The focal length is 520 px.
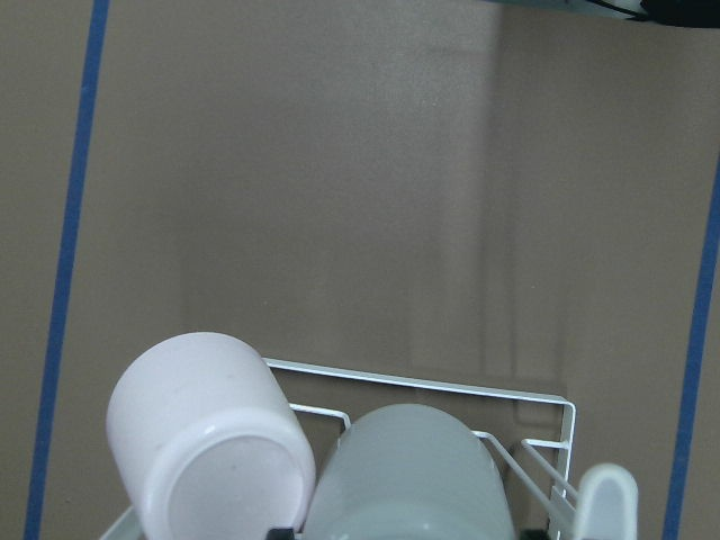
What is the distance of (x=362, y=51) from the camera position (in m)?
0.32

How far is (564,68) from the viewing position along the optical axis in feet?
1.06

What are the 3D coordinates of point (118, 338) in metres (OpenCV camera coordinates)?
(-0.152, 0.044, 0.326)

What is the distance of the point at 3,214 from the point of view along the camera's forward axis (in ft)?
1.07

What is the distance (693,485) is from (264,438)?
299 mm

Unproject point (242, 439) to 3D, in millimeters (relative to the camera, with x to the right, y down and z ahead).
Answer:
(-38, 55, 167)

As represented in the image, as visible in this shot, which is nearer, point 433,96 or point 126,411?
point 126,411

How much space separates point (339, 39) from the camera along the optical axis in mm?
324

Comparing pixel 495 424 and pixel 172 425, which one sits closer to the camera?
pixel 172 425

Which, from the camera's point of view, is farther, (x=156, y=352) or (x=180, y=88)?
(x=180, y=88)

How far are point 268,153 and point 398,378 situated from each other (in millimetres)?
162

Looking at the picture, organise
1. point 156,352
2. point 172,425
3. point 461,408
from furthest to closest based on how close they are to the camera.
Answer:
point 461,408, point 156,352, point 172,425

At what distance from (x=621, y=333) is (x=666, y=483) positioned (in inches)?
3.89

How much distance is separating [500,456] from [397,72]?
248 millimetres

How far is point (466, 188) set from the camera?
0.33 metres

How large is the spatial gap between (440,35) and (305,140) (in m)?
0.11

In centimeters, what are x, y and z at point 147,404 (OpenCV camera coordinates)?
(-7.7, 4.9, 18.7)

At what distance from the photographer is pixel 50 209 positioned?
1.068ft

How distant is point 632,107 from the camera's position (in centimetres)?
32.4

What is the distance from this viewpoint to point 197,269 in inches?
12.82

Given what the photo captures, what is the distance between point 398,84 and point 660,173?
173mm

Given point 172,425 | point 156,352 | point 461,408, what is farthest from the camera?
point 461,408

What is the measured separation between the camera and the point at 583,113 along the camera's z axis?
1.063 ft
